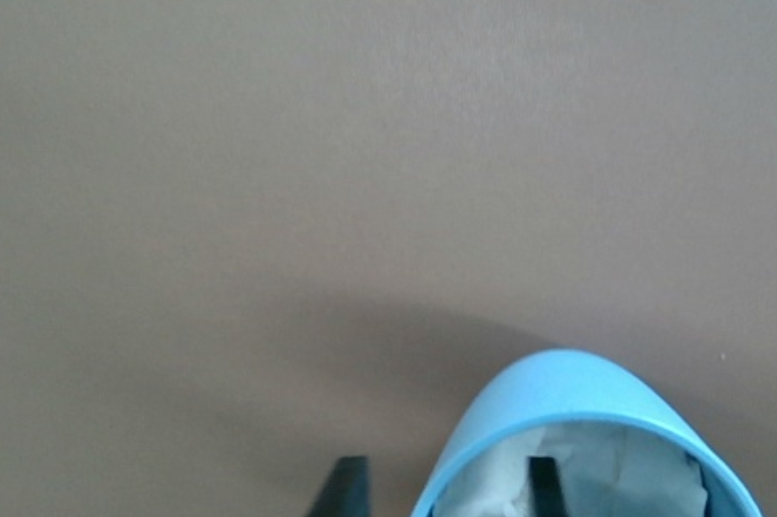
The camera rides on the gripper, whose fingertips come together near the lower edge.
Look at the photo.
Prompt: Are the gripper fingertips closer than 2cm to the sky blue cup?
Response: No.

